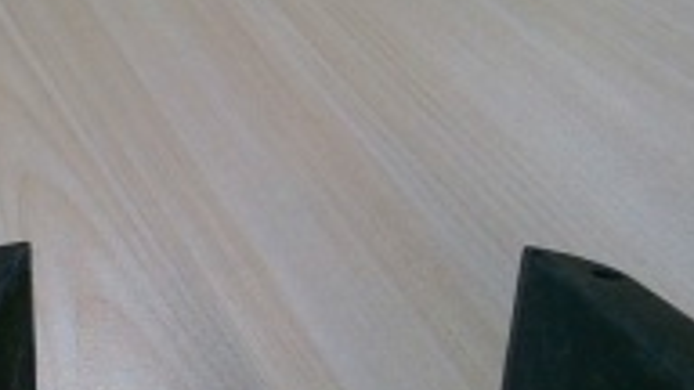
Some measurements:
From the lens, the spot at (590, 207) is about 160 mm away.
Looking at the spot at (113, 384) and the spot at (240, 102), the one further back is the spot at (240, 102).
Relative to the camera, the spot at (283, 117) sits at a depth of 185 mm.
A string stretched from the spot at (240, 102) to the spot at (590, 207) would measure 81 mm.
